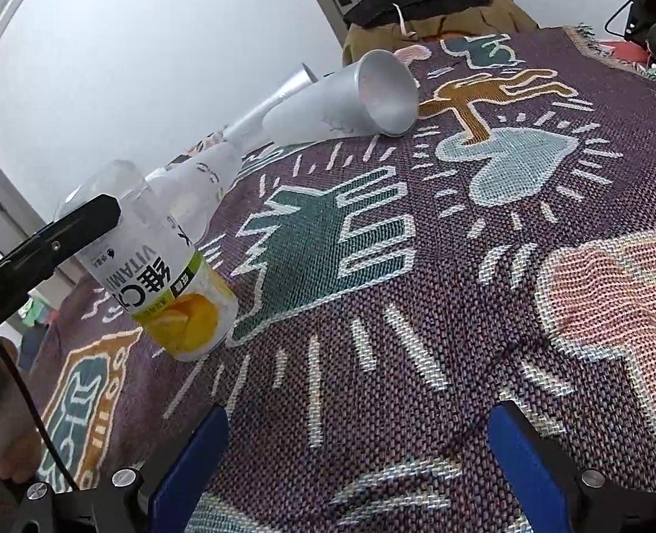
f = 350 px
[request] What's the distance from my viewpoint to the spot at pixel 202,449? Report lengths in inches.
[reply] 3.4 in
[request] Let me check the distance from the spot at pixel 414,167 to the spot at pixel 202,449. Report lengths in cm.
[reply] 24.0 cm
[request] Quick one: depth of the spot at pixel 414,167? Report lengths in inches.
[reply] 10.2 in
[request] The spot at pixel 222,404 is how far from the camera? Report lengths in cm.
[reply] 17.8 cm
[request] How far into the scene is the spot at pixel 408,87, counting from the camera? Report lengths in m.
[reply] 0.308 m
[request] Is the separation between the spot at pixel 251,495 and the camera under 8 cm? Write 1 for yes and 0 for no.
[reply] 0
